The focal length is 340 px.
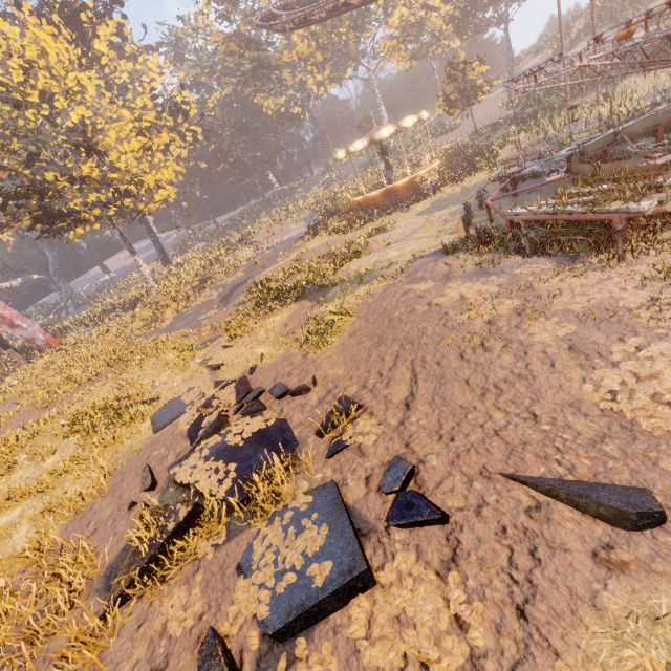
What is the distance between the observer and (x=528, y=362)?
18.4ft

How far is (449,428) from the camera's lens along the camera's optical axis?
5.37 meters

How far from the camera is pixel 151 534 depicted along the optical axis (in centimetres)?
552

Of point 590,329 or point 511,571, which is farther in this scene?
point 590,329

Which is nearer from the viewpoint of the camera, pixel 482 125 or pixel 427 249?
pixel 427 249

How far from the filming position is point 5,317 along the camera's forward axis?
2481 centimetres

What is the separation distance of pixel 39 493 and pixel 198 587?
7333 millimetres

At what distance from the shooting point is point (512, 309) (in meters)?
6.89

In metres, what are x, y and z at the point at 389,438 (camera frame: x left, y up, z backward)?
(-0.91, -1.74, -5.66)

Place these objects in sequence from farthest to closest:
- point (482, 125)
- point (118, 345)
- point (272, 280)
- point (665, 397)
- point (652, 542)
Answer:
point (482, 125)
point (118, 345)
point (272, 280)
point (665, 397)
point (652, 542)

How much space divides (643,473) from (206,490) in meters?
6.27

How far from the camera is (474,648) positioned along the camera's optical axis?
120 inches

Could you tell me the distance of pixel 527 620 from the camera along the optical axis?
121 inches

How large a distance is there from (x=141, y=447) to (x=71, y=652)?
515 cm

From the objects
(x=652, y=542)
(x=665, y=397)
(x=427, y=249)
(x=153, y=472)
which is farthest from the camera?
(x=427, y=249)

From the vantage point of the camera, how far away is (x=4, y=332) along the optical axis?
218 ft

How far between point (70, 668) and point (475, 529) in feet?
18.2

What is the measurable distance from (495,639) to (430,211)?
19.1 metres

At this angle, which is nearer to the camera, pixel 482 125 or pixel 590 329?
pixel 590 329

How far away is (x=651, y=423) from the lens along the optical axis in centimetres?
412

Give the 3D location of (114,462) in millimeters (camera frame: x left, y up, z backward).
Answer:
(5720, -3302, -8695)

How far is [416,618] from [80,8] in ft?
167

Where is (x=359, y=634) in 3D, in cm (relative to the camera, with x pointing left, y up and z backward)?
(-24, -309, -346)
